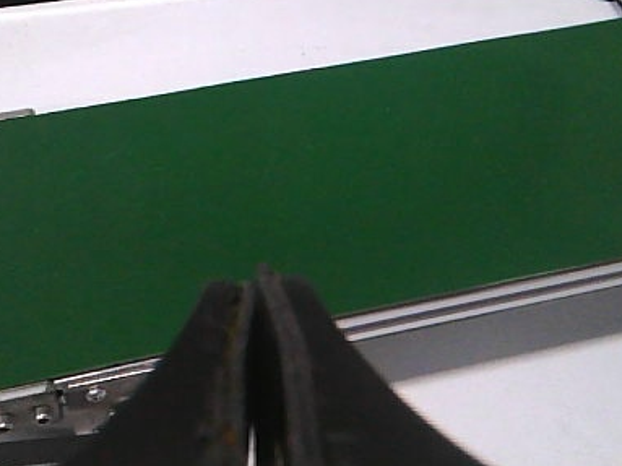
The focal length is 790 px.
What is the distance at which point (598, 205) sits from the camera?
37.8cm

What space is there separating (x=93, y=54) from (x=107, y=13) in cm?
4.4

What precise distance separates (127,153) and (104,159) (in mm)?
11

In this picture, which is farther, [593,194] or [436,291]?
[593,194]

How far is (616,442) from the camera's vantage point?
15.29 inches

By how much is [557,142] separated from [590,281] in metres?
0.074

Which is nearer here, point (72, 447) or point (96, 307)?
point (72, 447)

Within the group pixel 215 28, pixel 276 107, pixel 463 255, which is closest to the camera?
pixel 463 255

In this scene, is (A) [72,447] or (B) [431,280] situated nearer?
(A) [72,447]

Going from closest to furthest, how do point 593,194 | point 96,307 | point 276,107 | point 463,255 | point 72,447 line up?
point 72,447 → point 96,307 → point 463,255 → point 593,194 → point 276,107

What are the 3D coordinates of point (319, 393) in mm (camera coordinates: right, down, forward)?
(1, 16, 85)

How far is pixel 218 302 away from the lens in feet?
0.356

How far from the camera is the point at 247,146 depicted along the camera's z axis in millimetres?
391

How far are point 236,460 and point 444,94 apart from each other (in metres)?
0.361

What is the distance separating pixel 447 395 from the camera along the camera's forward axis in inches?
15.61

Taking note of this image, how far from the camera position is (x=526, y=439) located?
386 millimetres

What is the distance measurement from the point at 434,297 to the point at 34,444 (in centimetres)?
17.2

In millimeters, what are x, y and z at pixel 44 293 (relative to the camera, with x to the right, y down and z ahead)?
(-114, 26, 338)

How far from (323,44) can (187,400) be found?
1.578 ft

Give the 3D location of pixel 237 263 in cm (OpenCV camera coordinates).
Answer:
(-3.2, 1.4, 35.1)

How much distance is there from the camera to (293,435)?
8.2 centimetres

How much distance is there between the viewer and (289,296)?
110 millimetres

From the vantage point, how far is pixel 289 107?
0.408 meters
